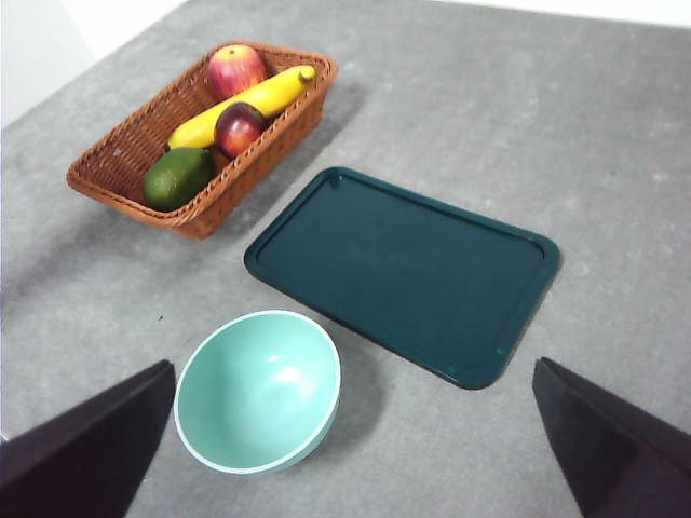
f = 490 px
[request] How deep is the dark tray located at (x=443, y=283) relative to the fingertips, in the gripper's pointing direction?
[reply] 287 mm more.
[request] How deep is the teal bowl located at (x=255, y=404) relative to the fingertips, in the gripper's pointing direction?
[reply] 215 mm more.
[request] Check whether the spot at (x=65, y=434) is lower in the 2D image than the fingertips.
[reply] Yep.
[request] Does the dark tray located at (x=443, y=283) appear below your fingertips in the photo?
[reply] Nope.
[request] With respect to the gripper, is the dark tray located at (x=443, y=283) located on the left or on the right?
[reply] Right, no doubt.
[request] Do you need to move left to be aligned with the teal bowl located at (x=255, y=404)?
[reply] Yep.
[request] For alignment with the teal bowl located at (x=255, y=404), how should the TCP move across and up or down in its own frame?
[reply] It's 79 mm left and 177 mm down.
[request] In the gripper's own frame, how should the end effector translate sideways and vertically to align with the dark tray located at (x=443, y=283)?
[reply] It's 78 mm right and 104 mm down.
